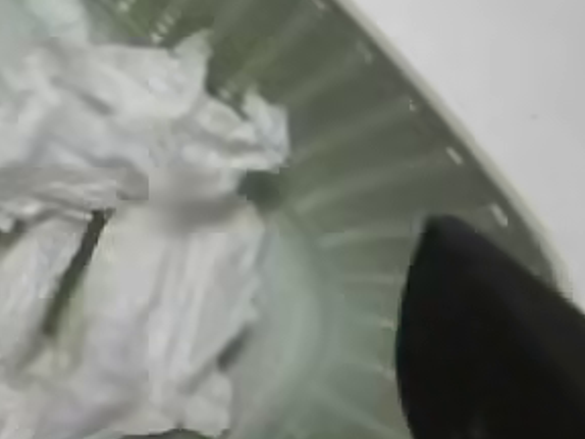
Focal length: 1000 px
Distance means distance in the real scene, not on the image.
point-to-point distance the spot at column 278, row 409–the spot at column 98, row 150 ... 8 centimeters
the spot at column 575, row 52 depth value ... 27 centimeters
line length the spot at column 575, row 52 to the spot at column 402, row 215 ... 8 centimeters
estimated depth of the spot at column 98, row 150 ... 23 centimeters
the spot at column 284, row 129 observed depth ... 23 centimeters
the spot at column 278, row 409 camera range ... 25 centimeters
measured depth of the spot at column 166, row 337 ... 24 centimeters
